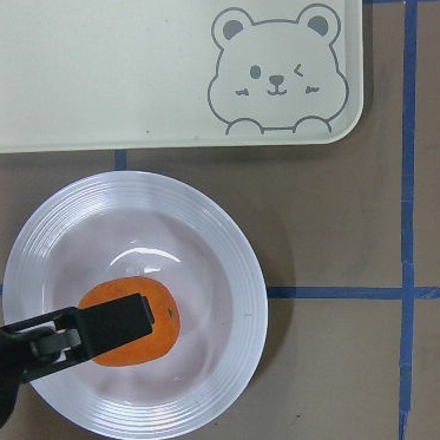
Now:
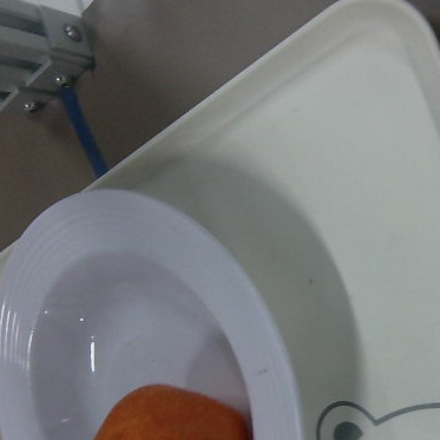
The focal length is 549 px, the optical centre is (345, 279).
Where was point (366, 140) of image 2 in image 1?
out of view
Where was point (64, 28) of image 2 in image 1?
out of view
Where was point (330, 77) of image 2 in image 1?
out of view
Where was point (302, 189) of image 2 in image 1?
out of view
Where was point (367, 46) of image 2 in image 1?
out of view
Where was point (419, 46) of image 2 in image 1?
out of view
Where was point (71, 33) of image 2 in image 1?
out of view
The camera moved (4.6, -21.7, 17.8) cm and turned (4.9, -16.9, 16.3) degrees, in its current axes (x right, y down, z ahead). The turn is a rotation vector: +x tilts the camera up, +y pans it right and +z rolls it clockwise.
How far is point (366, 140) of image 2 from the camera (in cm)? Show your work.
Match in image 1: out of view, so can't triangulate
Depth by eye ≈ 23.1 cm
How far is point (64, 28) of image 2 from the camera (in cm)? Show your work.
Match in image 1: out of view, so can't triangulate
Depth by eye ≈ 28.2 cm
